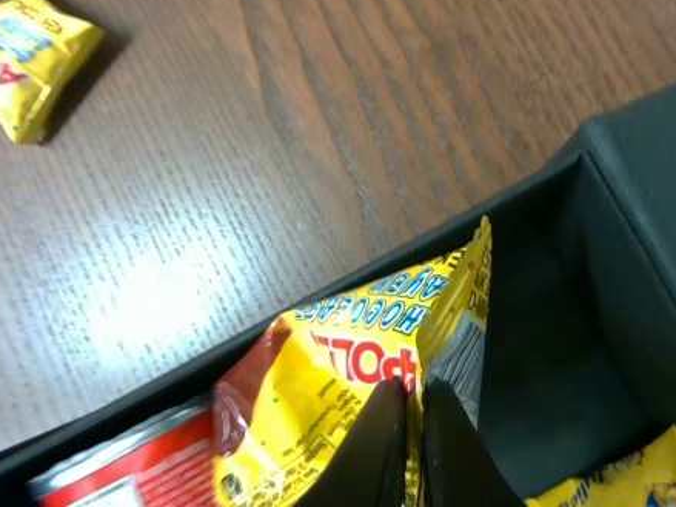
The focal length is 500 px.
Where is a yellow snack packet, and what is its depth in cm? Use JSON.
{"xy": [398, 329], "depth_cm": 9.0}
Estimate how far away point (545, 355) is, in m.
0.180
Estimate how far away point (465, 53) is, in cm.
19.4
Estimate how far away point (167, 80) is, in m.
0.202
